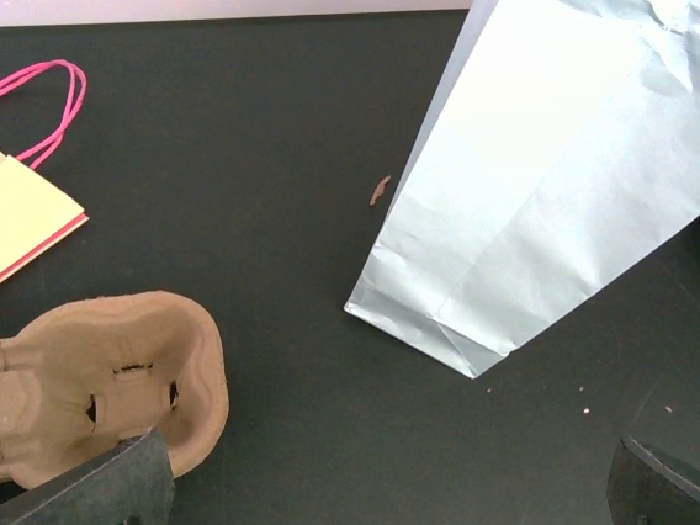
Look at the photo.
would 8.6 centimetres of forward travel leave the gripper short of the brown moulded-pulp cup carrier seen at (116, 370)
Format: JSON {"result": true}
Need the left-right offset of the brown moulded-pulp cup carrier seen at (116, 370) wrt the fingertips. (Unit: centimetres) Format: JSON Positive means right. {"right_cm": -16.6}
